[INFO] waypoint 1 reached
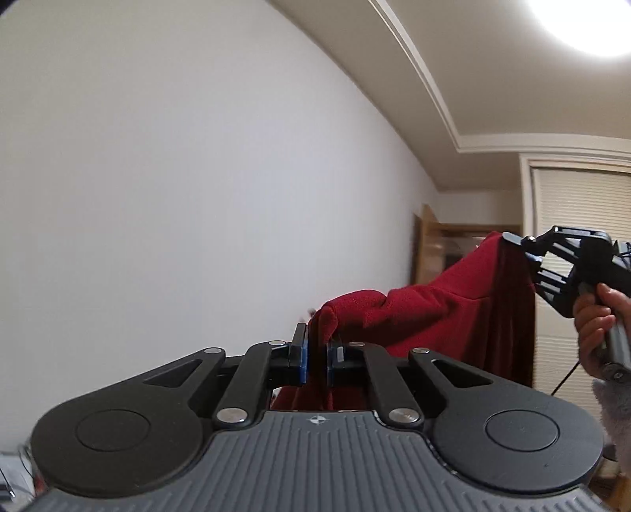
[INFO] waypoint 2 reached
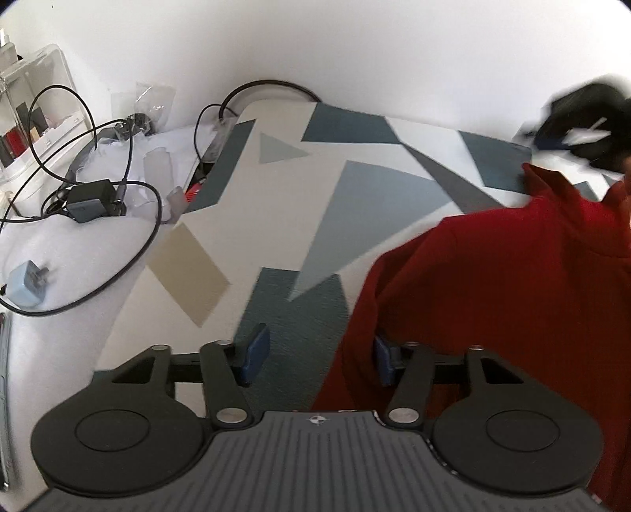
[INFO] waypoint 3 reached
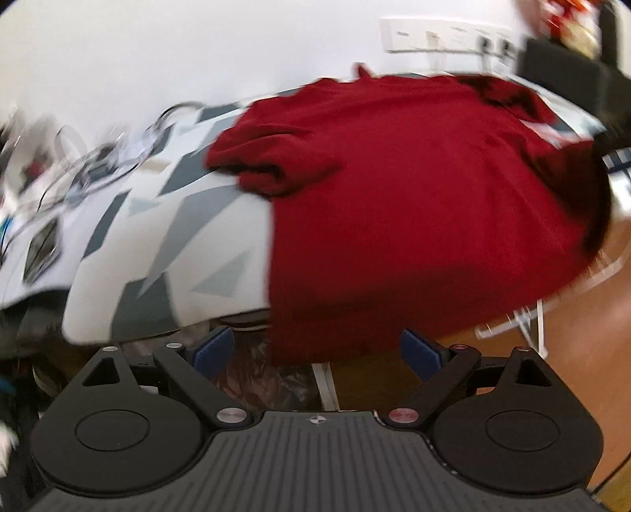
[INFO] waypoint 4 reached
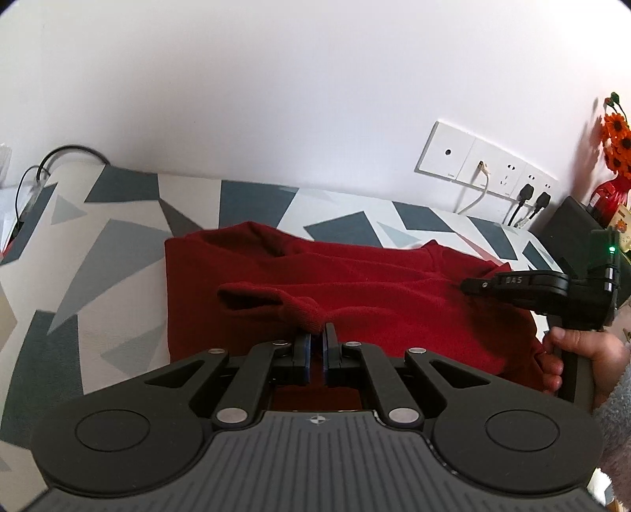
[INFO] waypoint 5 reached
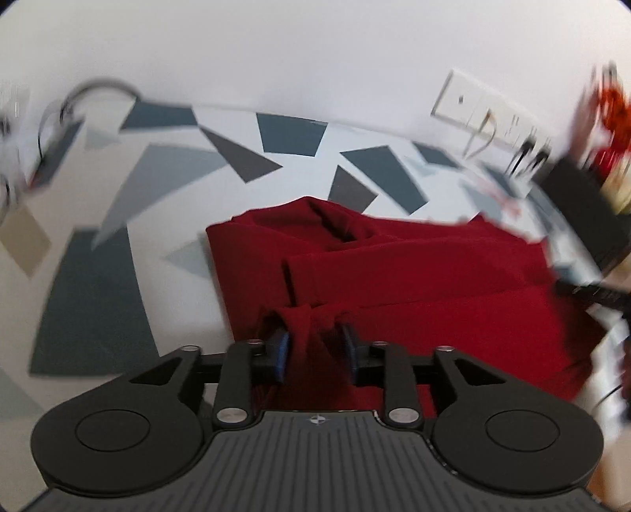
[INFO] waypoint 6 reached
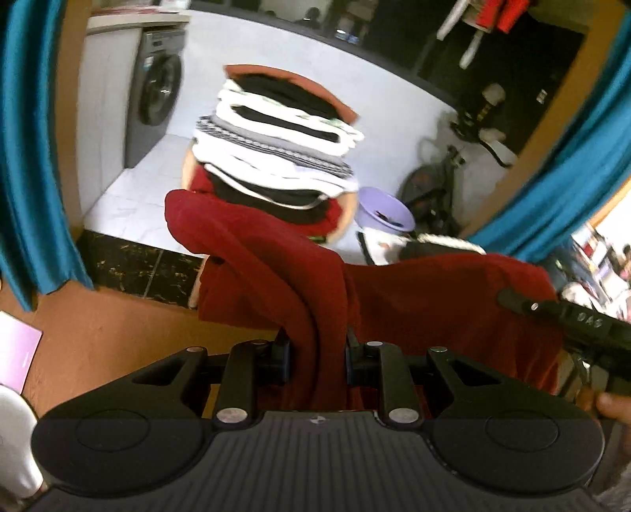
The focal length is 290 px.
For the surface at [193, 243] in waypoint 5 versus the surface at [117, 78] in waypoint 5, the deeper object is the surface at [117, 78] in waypoint 5.
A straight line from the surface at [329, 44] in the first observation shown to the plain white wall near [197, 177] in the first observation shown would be one hundred nineteen centimetres long.
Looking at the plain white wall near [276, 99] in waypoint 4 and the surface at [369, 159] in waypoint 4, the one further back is the surface at [369, 159] in waypoint 4.
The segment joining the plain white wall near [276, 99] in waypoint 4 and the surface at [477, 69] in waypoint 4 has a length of thirty centimetres.
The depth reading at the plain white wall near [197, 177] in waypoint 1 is seventy-six centimetres.
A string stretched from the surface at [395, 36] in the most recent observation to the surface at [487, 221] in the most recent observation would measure one hundred sixty-four centimetres.
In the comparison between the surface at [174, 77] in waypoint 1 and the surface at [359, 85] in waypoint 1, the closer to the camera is the surface at [174, 77] in waypoint 1.
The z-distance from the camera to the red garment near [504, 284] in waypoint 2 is sixteen centimetres.
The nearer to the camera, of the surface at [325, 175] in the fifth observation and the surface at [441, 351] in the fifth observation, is the surface at [441, 351] in the fifth observation.
